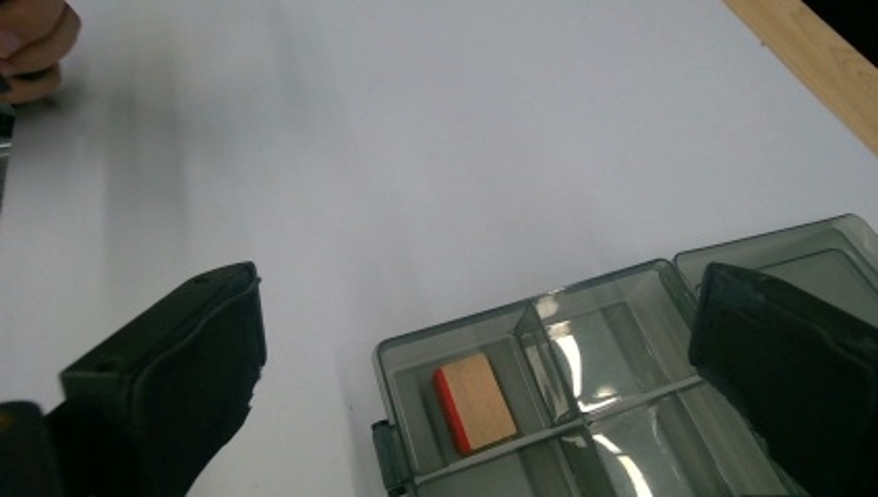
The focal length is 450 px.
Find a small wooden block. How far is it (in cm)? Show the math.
Pixel: (464, 382)
Edges: (454, 364), (489, 444)
Size in pixels = sqrt((489 - 454)**2 + (444 - 364)**2) = 87 px
Physical size ~ 3.4 cm
Distance = focal length * physical size / size in pixels = 450 * 3.4 / 87 = 17.6 cm
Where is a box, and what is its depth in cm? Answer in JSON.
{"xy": [632, 429], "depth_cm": 19.8}
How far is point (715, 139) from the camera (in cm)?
28.5
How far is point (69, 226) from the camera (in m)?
0.234
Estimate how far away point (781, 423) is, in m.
0.071
